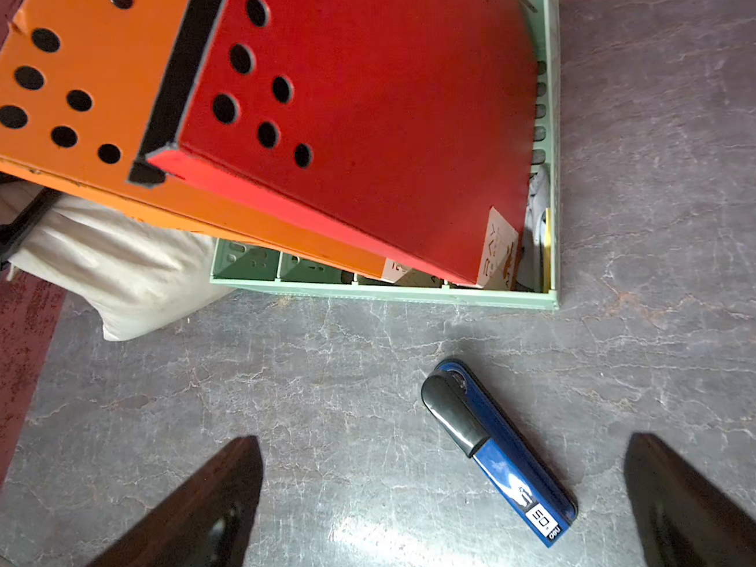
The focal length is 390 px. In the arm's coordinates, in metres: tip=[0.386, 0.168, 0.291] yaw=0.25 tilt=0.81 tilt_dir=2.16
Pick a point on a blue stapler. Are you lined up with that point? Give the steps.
Blue stapler: pixel (457, 400)
Where the gripper would land if lowered vertically: (542, 389)
Offset right in the picture ≈ -0.061 m
Offset up in the picture ≈ -0.006 m
Picture right, in the arm's axes = (cos(yaw), sin(yaw)) = (cos(0.25), sin(0.25)) = (0.969, 0.247)
Picture up, in the arm's axes = (-sin(yaw), cos(yaw)) = (-0.247, 0.969)
Move = offset right · picture right + offset up · picture up = -0.061 · (0.969, 0.247) + (-0.006) · (-0.247, 0.969) = (-0.058, -0.021) m
Goal = tip + move = (0.386, 0.168) + (-0.058, -0.021) = (0.328, 0.147) m
Distance to move = √((-0.058)² + (-0.021)²) = 0.062 m
Lined up (within 0.02 m)? 0.062 ≥ 0.02, so no
